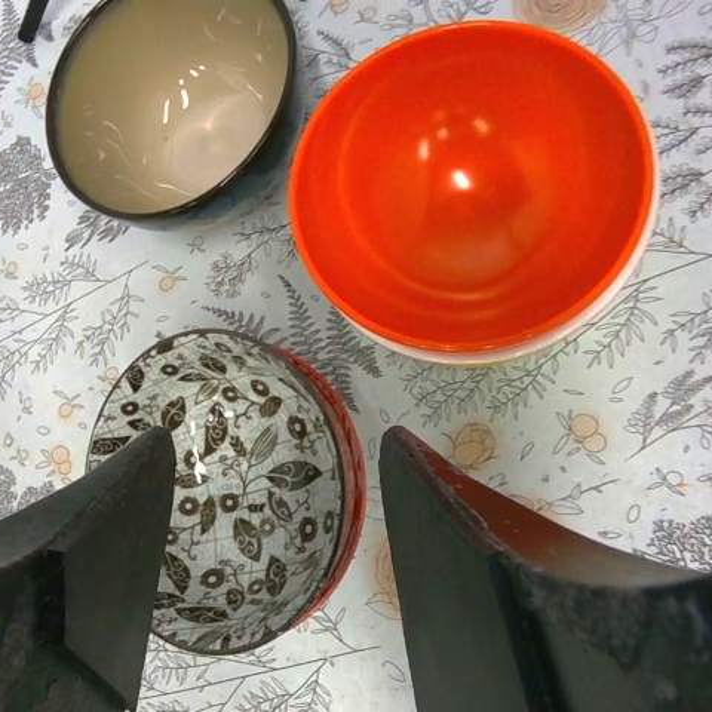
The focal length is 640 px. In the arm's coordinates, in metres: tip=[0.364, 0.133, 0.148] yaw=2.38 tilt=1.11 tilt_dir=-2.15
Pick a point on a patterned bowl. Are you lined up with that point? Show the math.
Patterned bowl: pixel (238, 488)
Going straight down, the gripper lands at: (352, 458)
Gap right in the picture ~ -0.066 m
Gap up in the picture ~ -0.009 m
Picture right, in the arm's axes = (cos(yaw), sin(yaw)) = (cos(2.38), sin(2.38)) = (-0.724, 0.690)
Picture up, in the arm's axes = (-sin(yaw), cos(yaw)) = (-0.690, -0.724)
Move = gap right * picture right + gap up * picture up = -0.066 * (-0.724, 0.690) + (-0.009) * (-0.690, -0.724) = (0.054, -0.039) m
New position = tip + move = (0.364, 0.133) + (0.054, -0.039) = (0.418, 0.094) m
Length of the move = sqrt(0.054**2 + (-0.039)**2) = 0.067 m
Lined up (within 0.02 m)? 0.067 >= 0.02, so no
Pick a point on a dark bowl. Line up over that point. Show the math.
Dark bowl: pixel (171, 97)
Going straight down, the gripper lands at: (352, 458)
Gap right in the picture ~ -0.098 m
Gap up in the picture ~ 0.183 m
Picture right, in the arm's axes = (cos(yaw), sin(yaw)) = (cos(2.38), sin(2.38)) = (-0.724, 0.690)
Picture up, in the arm's axes = (-sin(yaw), cos(yaw)) = (-0.690, -0.724)
Move = gap right * picture right + gap up * picture up = -0.098 * (-0.724, 0.690) + 0.183 * (-0.690, -0.724) = (-0.055, -0.200) m
New position = tip + move = (0.364, 0.133) + (-0.055, -0.200) = (0.309, -0.067) m
Length of the move = sqrt((-0.055)**2 + (-0.200)**2) = 0.207 m
Lined up before the move (within 0.02 m)? 0.207 >= 0.02, so no
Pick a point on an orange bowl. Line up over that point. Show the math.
Orange bowl: pixel (473, 180)
Going straight down, the gripper lands at: (352, 458)
Gap right in the picture ~ 0.044 m
Gap up in the picture ~ 0.097 m
Picture right, in the arm's axes = (cos(yaw), sin(yaw)) = (cos(2.38), sin(2.38)) = (-0.724, 0.690)
Picture up, in the arm's axes = (-sin(yaw), cos(yaw)) = (-0.690, -0.724)
Move = gap right * picture right + gap up * picture up = 0.044 * (-0.724, 0.690) + 0.097 * (-0.690, -0.724) = (-0.099, -0.040) m
New position = tip + move = (0.364, 0.133) + (-0.099, -0.040) = (0.265, 0.093) m
Length of the move = sqrt((-0.099)**2 + (-0.040)**2) = 0.107 m
Lined up before the move (within 0.02 m)? 0.107 >= 0.02, so no
